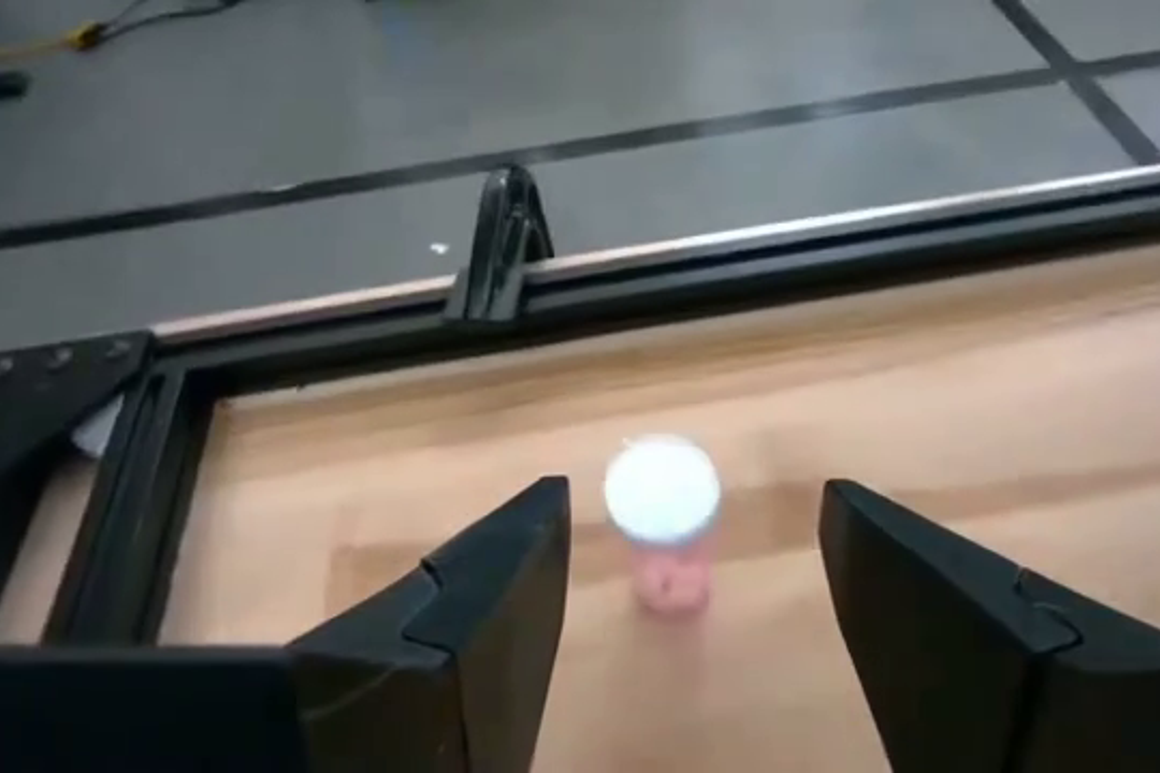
**Question:** If you stood in front of the camera looking at it, would the black metal frame rail at [815, 232] be on your right? Return JSON.
**Answer:** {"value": "no"}

**Question:** Sliding the black metal frame rail at [815, 232] straight sideways out of the frame, which way is the longer trip, right or left? Return JSON.
**Answer:** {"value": "left"}

**Question:** Moving straight at a fixed speed, which of the black metal frame rail at [815, 232] or the white cap at [662, 516] would take the camera more seconds to touch? Return JSON.
**Answer:** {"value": "the black metal frame rail"}

